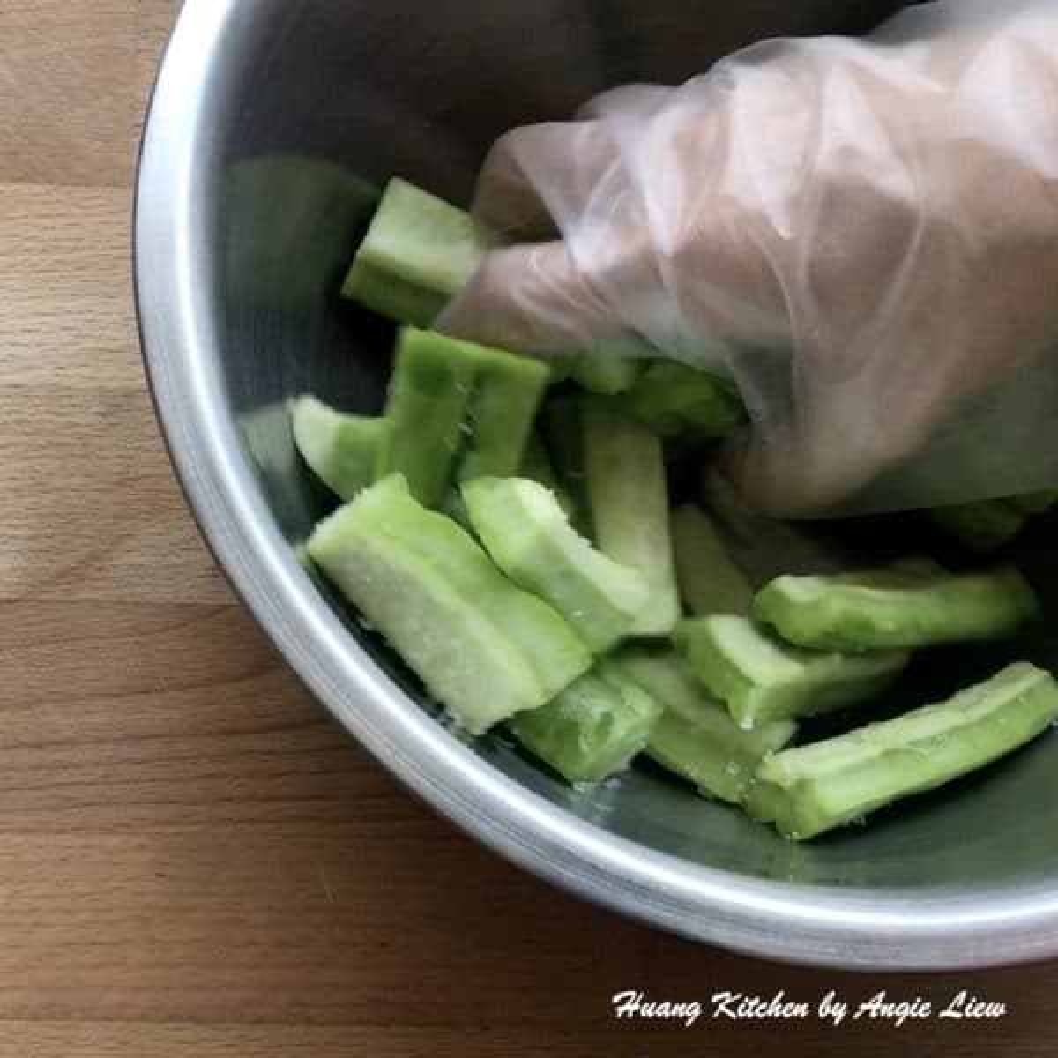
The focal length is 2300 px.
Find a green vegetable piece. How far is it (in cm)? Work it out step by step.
Position in the image: (894, 609)
Endpoints: (753, 612), (1035, 602)
Span in the image = √((1035 - 753)² + (612 - 602)²) = 282 px
Real span ≈ 5.2 cm
Depth = focal length × real span / span in the image = 2300 × 5.2 / 282 = 42.4 cm
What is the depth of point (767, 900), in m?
0.36
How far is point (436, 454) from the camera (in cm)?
41.0
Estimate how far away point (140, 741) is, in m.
0.42
